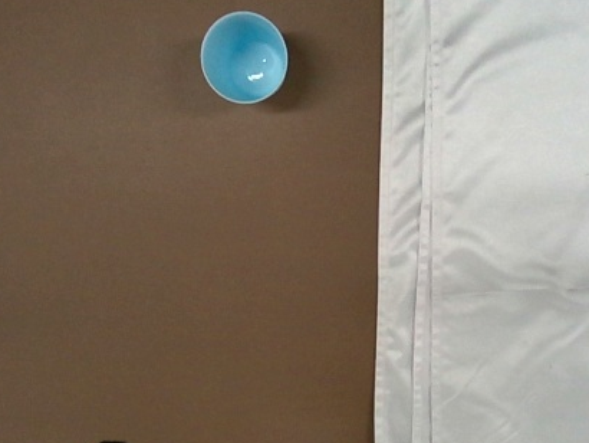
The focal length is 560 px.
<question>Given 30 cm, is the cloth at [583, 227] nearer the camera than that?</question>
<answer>no</answer>
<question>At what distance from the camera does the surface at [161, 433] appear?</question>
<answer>around 63.8 cm</answer>
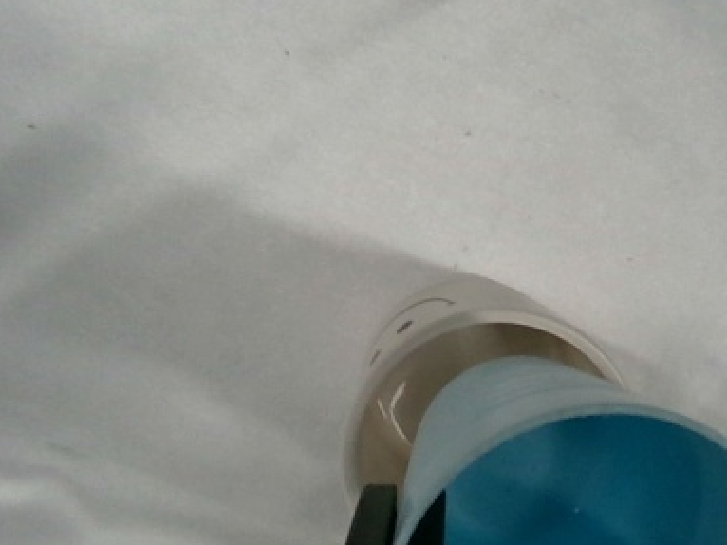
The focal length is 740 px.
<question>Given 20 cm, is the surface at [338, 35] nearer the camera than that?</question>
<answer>no</answer>
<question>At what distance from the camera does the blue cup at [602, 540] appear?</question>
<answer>around 19.6 cm</answer>
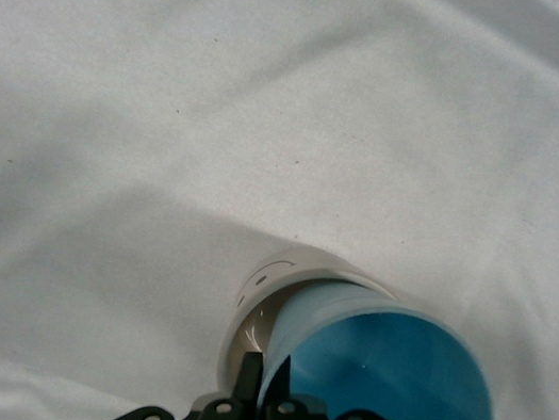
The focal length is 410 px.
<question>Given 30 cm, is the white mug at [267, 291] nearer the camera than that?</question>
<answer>yes</answer>
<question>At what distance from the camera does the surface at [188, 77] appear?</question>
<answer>around 25.0 cm</answer>
